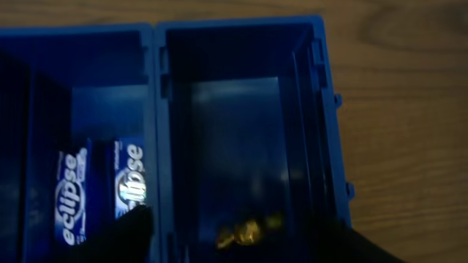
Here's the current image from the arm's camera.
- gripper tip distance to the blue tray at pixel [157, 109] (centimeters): 6.7
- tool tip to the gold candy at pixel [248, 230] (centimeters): 9.7
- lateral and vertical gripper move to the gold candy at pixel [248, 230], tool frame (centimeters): right 1.1 / down 8.0
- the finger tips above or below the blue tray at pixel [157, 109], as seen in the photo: below
